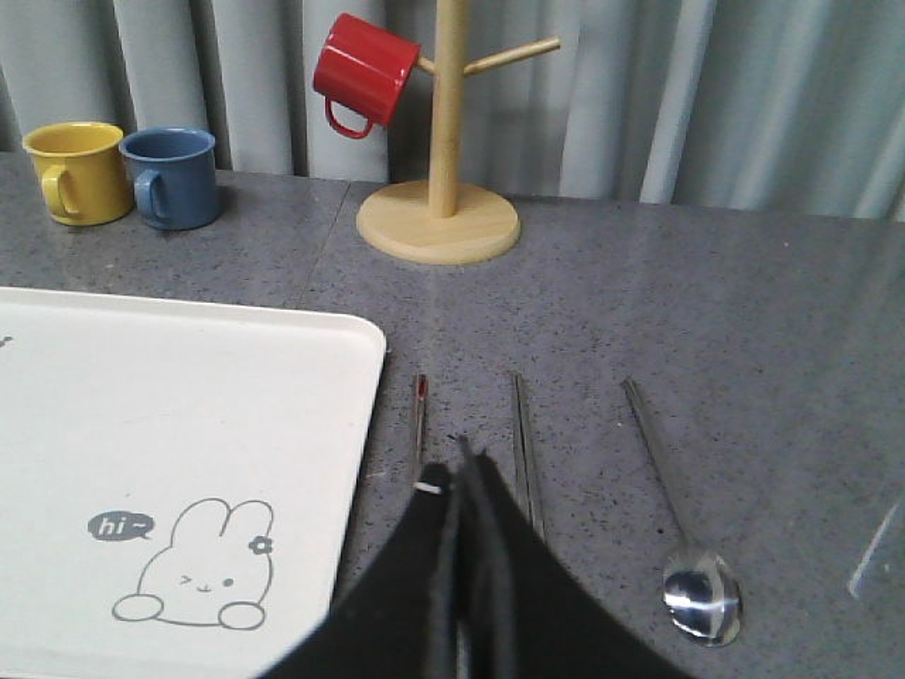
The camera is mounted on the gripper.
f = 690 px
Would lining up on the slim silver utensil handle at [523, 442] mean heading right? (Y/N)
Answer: Y
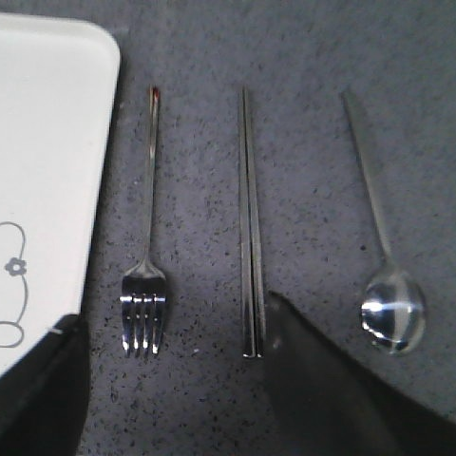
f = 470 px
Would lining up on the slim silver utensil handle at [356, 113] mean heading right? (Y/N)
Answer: Y
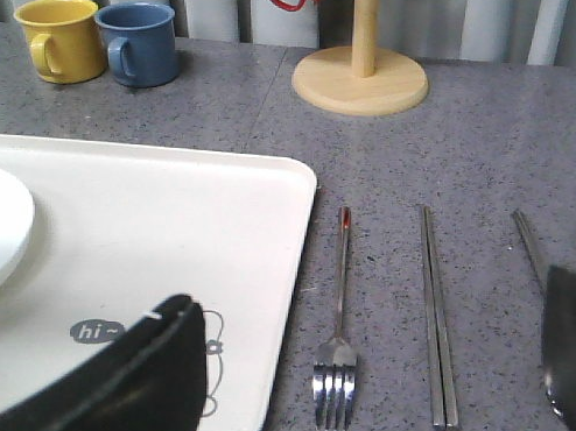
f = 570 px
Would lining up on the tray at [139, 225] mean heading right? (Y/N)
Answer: N
